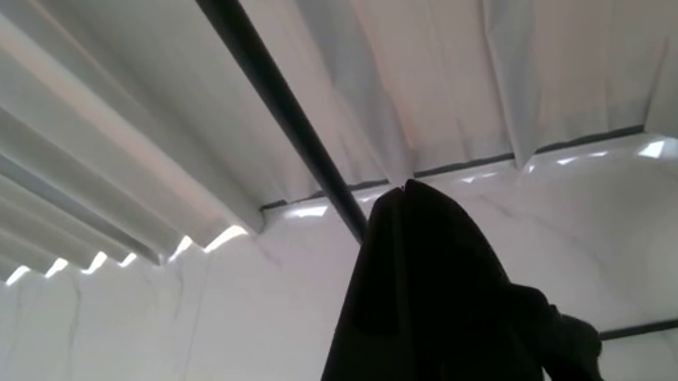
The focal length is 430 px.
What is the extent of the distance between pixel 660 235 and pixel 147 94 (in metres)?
1.419

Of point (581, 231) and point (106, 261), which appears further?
point (106, 261)

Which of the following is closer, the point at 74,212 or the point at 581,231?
the point at 581,231

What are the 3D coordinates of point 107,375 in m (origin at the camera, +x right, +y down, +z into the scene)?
(-0.776, 0.624, 1.449)

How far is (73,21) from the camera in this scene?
3.332ft

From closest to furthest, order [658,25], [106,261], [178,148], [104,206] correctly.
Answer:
[658,25] < [178,148] < [104,206] < [106,261]

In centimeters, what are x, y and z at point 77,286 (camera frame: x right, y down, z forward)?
(-103.2, 38.4, 173.3)

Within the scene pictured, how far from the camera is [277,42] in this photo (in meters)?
1.082

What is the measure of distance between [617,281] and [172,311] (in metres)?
1.395

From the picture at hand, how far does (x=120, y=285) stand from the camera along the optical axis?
5.423ft

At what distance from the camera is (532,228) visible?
1202 mm

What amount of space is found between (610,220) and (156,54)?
4.235 feet

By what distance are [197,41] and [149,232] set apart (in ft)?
2.469

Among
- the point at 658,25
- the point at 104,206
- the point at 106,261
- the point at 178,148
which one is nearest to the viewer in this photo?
the point at 658,25

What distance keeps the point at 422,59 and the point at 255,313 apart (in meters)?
0.925

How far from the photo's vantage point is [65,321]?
1655mm

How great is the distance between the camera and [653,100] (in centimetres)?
114.7

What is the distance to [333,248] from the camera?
1415 mm

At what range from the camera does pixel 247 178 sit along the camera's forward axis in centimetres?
149.4

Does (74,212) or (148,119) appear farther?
(74,212)

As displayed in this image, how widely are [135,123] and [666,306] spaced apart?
1423mm

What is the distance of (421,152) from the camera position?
1.386 meters

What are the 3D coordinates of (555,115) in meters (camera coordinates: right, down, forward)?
(0.653, -0.225, 1.239)
